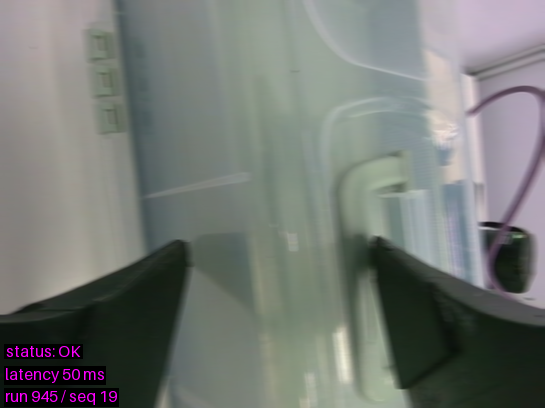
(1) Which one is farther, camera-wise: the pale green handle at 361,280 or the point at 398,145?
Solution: The point at 398,145.
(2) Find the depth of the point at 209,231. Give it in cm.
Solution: About 14.2 centimeters.
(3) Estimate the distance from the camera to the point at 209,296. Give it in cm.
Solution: About 14.6 centimeters.
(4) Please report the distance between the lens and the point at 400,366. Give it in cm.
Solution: About 11.2 centimeters.
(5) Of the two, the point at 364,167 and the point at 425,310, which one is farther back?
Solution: The point at 364,167.
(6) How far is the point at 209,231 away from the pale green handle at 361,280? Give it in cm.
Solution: About 7.0 centimeters.
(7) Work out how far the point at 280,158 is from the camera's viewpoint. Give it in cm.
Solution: About 12.6 centimeters.
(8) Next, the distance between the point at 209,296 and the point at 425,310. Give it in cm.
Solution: About 9.0 centimeters.
